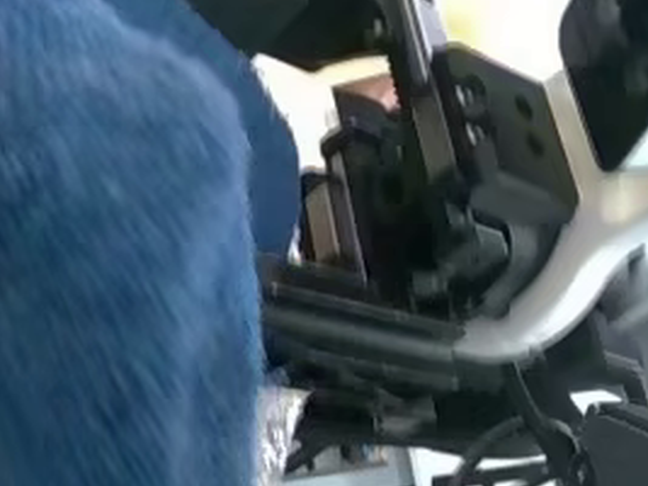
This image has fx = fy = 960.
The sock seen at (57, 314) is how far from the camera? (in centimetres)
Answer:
6.9 cm or so.
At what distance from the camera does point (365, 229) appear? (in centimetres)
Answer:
About 21.2 cm.
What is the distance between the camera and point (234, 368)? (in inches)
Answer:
I'd estimate 3.0 in.
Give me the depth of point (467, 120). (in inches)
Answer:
Maybe 7.8 in.
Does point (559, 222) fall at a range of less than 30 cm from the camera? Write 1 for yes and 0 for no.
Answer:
1
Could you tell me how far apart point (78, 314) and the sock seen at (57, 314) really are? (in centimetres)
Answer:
Around 0.2 cm, point to point.
